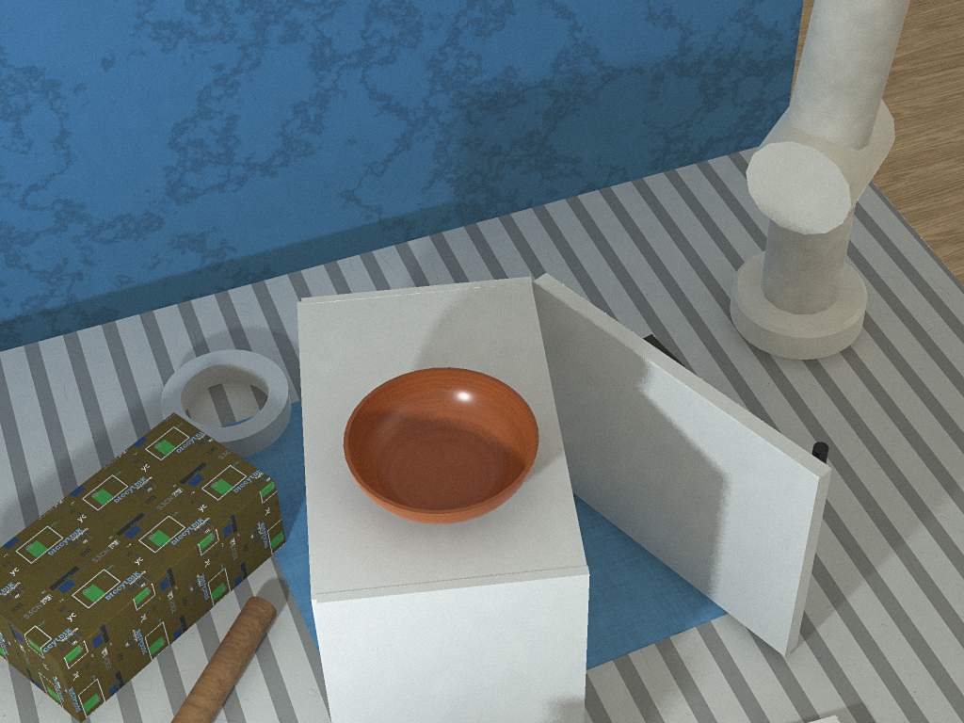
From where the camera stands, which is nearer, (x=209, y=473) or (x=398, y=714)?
(x=398, y=714)

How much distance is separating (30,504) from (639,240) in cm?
61.7

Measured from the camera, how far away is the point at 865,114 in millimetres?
1288

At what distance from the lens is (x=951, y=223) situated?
270.4 centimetres

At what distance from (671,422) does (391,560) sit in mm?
253

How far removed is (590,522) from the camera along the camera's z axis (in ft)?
4.355

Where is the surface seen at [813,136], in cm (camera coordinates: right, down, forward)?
(26.6, -18.0, 130.5)

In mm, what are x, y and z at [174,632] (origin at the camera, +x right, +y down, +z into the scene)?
(-236, 208, 1250)

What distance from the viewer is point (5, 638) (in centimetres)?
121.0

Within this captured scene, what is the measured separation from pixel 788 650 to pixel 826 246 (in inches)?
14.15

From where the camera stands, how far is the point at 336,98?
154.5 cm

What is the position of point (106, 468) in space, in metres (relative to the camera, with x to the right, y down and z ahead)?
(-0.294, 0.084, 1.276)

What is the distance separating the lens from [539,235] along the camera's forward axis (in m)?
1.579

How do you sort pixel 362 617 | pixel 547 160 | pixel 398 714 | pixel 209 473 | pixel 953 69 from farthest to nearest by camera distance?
pixel 953 69 → pixel 547 160 → pixel 209 473 → pixel 398 714 → pixel 362 617

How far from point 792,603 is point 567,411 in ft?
0.762

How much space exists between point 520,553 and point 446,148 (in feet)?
2.249

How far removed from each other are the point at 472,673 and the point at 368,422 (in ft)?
0.600

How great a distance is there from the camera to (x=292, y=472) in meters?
1.373

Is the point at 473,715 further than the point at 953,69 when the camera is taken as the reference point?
No

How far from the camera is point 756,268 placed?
58.55 inches

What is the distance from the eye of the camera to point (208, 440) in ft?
4.245

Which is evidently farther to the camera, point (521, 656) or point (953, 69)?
point (953, 69)

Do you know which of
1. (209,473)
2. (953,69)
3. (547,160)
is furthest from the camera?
(953,69)
